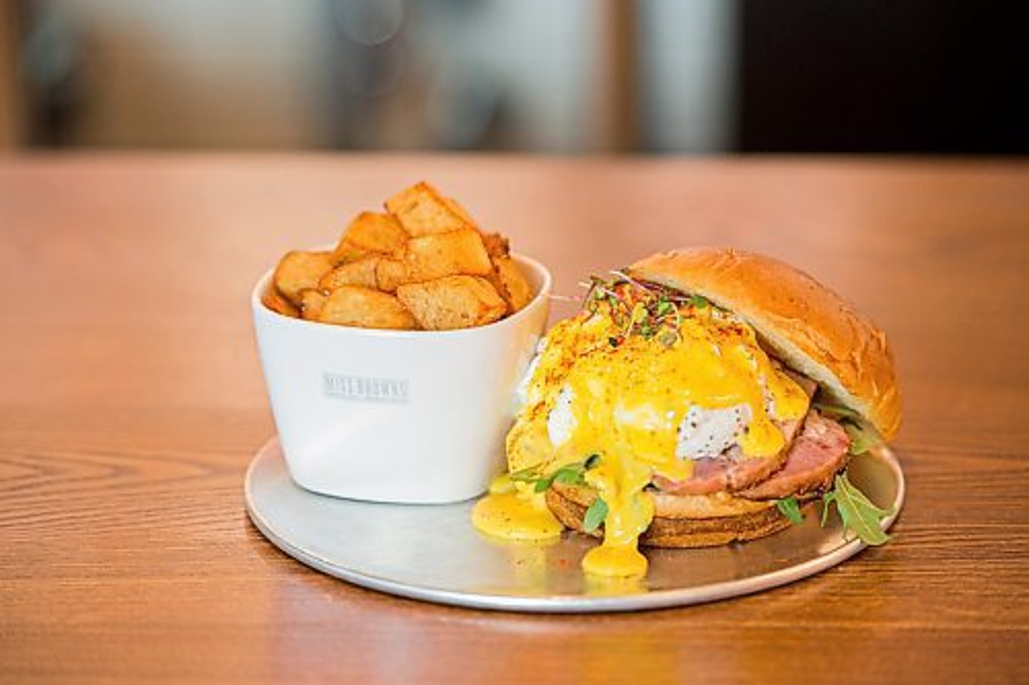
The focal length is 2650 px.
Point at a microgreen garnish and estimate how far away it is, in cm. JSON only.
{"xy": [641, 307], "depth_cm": 101.4}
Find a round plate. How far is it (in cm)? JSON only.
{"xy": [536, 570], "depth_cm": 97.8}
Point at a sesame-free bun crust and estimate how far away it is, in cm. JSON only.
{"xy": [791, 323], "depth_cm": 101.3}
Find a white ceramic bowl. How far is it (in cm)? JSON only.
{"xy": [396, 400], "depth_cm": 102.4}
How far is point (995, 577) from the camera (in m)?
0.984
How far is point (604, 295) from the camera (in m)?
1.038
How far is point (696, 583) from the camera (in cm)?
96.4
